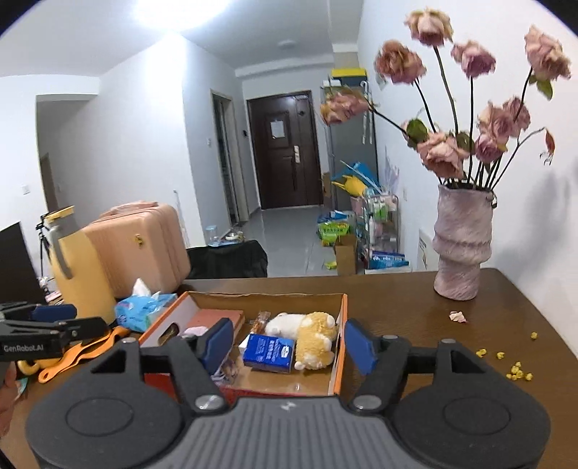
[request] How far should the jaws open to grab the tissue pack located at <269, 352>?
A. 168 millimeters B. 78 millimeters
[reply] B. 78 millimeters
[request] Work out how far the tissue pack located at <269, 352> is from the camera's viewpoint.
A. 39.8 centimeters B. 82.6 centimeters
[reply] A. 39.8 centimeters
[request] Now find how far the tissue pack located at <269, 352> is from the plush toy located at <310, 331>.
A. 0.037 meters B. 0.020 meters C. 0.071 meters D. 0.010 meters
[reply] C. 0.071 meters
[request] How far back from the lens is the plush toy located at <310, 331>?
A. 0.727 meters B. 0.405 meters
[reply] B. 0.405 meters
